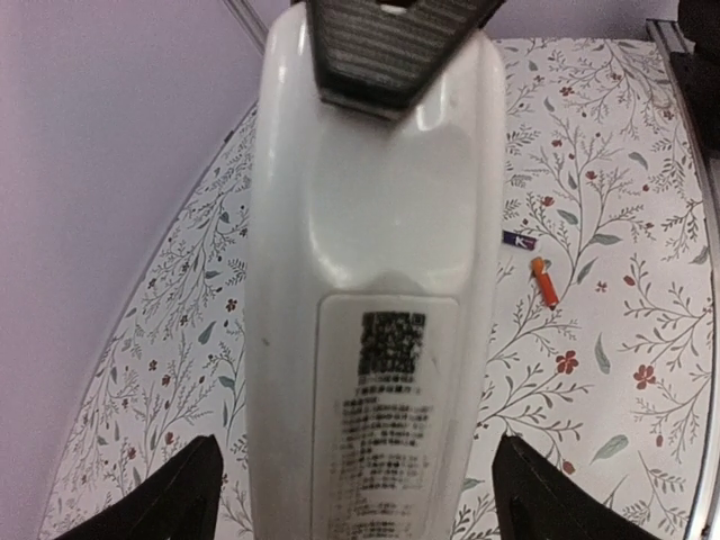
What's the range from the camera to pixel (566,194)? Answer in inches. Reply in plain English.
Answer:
Roughly 12.7 inches.
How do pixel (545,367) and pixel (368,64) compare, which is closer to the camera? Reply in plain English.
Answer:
Should be pixel (368,64).
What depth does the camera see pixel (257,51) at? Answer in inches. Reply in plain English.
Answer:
That's 28.7 inches.
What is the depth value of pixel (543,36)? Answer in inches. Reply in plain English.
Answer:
I'd say 19.0 inches.
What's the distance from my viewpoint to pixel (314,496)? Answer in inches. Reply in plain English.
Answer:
Roughly 2.4 inches.
